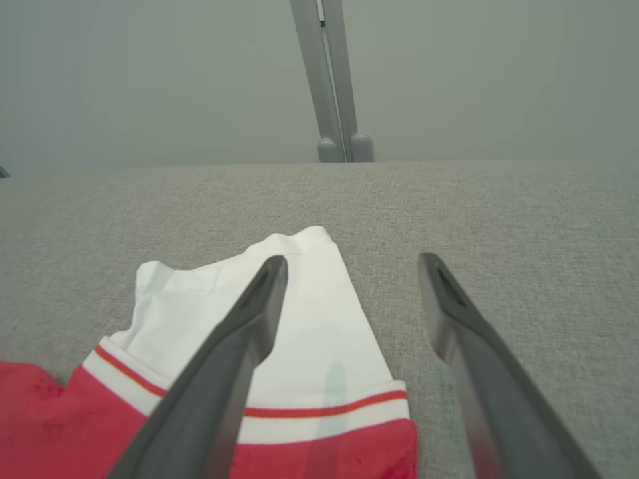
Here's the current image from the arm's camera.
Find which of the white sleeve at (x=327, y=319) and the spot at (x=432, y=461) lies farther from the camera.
white sleeve at (x=327, y=319)
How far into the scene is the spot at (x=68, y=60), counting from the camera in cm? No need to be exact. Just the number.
65
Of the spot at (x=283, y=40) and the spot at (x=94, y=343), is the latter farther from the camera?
no
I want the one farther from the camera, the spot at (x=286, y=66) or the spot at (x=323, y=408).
spot at (x=286, y=66)
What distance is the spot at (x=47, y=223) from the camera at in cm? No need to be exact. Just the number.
32
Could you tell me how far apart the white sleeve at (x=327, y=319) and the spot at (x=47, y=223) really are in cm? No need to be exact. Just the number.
31
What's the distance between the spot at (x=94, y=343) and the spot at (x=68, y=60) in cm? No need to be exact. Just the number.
71
